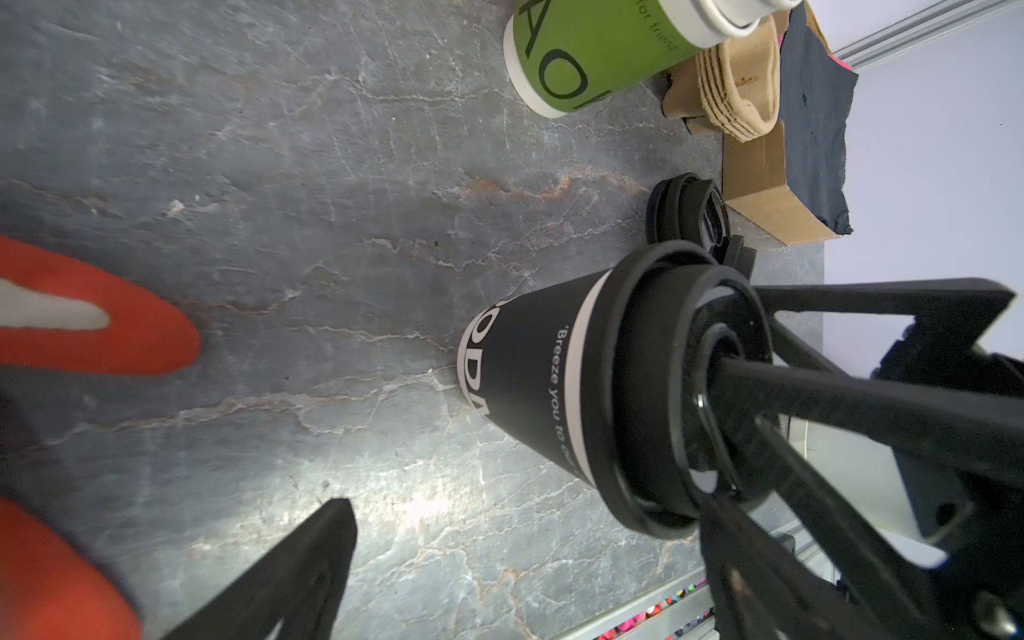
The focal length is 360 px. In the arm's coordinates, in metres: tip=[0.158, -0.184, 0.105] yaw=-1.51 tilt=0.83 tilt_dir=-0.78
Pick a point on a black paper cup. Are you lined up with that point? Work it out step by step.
Black paper cup: at (526, 382)
Spot straight below the gripper: (391, 438)
Offset right in the picture ≈ 0.015 m
Offset up in the picture ≈ 0.031 m
Picture right, in the arm's axes = (cos(yaw), sin(yaw)) = (cos(-1.51), sin(-1.51)) = (0.061, -0.998)
Picture up, in the arm's axes = (-sin(yaw), cos(yaw)) = (0.998, 0.061)
Move = offset right × picture right + offset up × picture up = 0.015 × (0.061, -0.998) + 0.031 × (0.998, 0.061) = (0.032, -0.013) m
New position = tip + move = (0.158, -0.184) + (0.032, -0.013) = (0.190, -0.197) m
Distance to move = √(0.032² + (-0.013)²) = 0.035 m
Lined up (within 0.02 m)? 0.035 ≥ 0.02, so no
